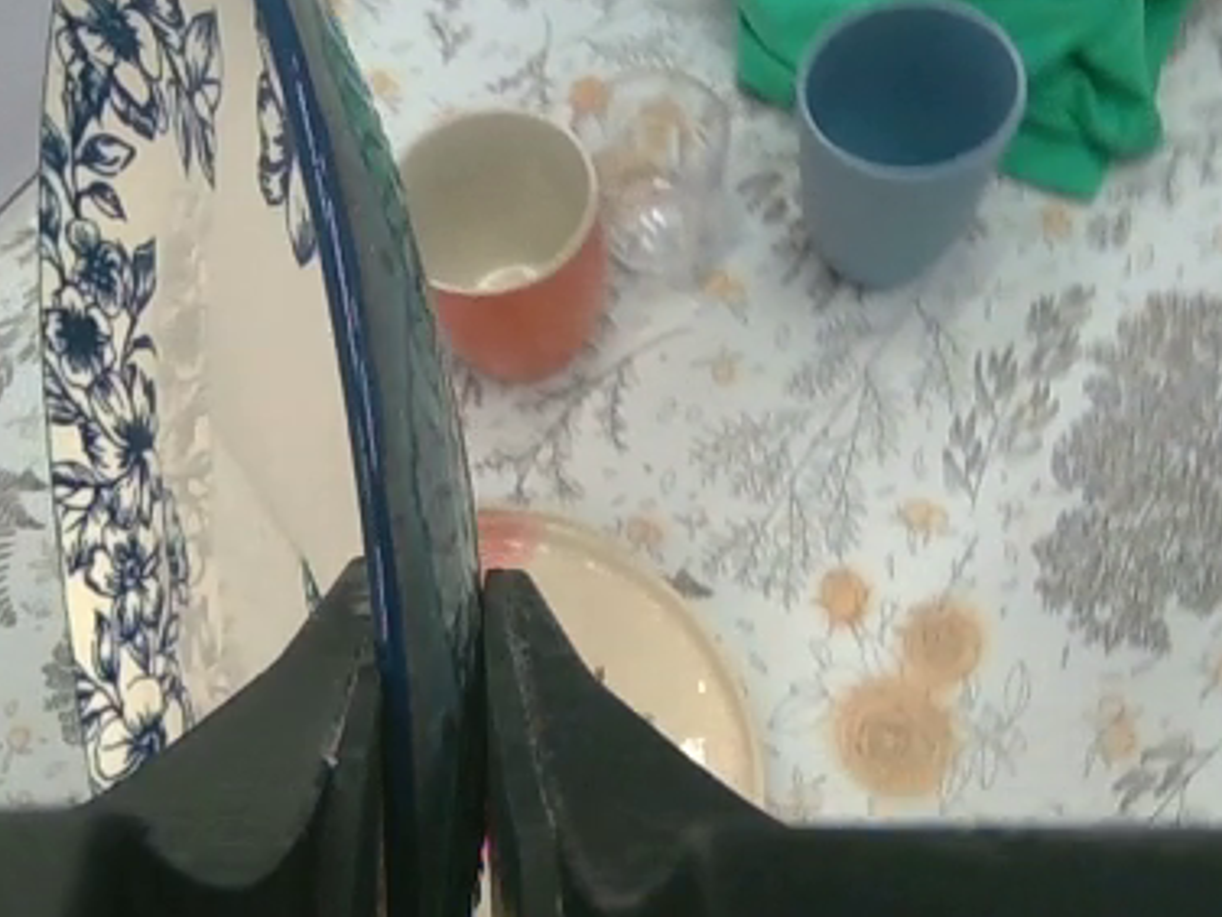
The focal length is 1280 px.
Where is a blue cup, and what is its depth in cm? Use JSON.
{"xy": [914, 82], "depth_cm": 49.1}
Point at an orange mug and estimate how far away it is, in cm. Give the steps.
Location: (502, 190)
Opposite edges: (482, 113), (548, 374)
Apparent size = √((548 - 482)² + (374 - 113)²) = 269 px
Physical size ≈ 10.9 cm
Depth = focal length · physical size / apparent size = 1280 · 10.9 / 269 = 51.9 cm
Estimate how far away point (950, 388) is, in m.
0.52
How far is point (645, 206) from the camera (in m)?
0.56
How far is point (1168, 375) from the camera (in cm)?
50.0
